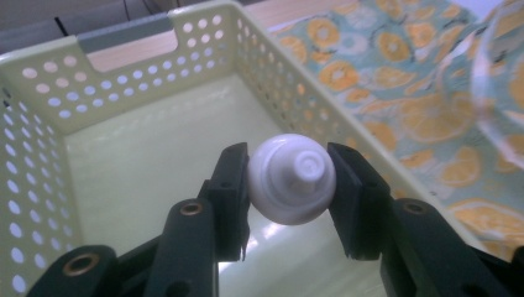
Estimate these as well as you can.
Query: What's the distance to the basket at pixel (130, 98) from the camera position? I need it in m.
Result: 0.276 meters.
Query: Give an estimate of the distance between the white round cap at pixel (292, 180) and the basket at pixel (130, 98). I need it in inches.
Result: 9.8 inches.
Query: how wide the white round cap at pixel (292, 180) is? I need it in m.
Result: 0.029 meters.
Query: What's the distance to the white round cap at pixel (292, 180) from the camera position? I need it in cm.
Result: 8.2 centimeters.
